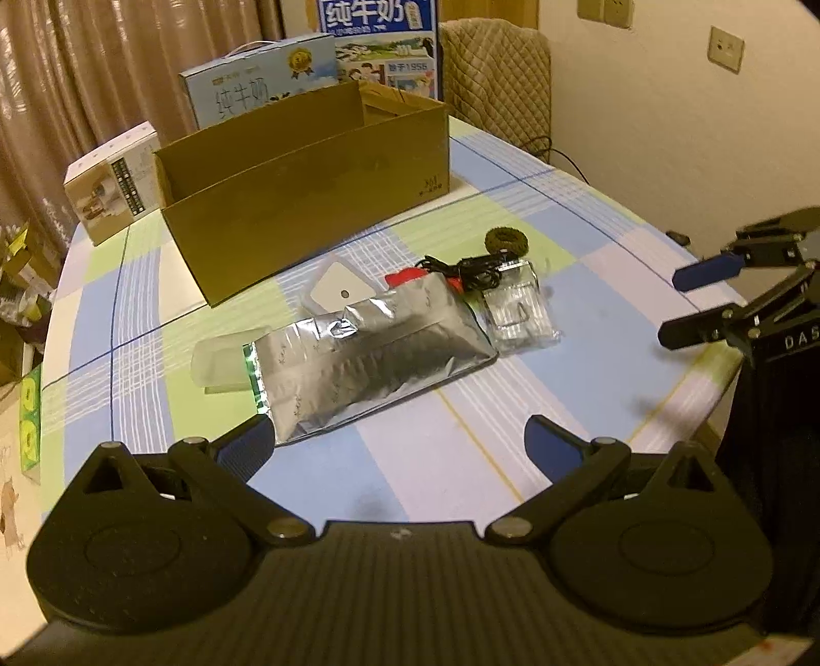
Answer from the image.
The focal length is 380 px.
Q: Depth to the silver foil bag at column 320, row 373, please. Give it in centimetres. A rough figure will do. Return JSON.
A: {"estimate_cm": 27}
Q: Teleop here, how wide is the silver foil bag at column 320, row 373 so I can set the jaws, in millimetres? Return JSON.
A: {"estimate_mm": 79}
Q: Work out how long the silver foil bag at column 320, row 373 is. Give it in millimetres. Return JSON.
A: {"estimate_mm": 182}
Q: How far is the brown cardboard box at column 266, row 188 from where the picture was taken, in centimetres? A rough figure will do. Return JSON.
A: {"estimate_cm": 33}
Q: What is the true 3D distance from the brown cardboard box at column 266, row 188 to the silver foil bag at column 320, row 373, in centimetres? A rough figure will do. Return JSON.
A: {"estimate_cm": 19}
